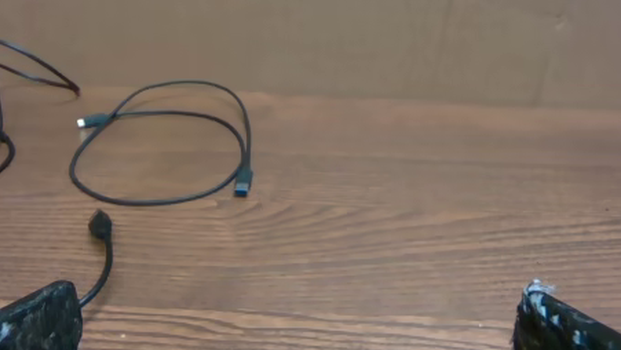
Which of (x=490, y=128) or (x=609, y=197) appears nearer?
(x=609, y=197)

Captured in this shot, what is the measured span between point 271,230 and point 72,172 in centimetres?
21.2

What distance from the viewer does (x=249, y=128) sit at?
1.714 feet

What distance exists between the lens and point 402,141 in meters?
0.52

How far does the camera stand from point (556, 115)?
0.60 metres

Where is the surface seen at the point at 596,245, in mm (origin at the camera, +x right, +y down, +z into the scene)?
(240, 59, 378)

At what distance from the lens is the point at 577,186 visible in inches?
17.81

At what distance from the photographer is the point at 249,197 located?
0.41 metres

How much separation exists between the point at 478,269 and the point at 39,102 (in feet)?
1.78

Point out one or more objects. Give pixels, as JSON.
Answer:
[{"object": "ring cable", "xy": [244, 164]}]

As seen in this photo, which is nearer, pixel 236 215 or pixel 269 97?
pixel 236 215

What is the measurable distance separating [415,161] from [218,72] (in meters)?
0.30

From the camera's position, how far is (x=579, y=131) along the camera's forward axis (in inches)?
22.00

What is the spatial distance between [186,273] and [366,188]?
18.7 cm

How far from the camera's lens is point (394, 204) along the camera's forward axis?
0.41 meters

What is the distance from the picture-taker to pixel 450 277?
1.115ft

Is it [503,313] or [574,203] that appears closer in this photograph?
[503,313]

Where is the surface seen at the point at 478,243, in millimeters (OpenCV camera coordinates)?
(139, 56, 375)
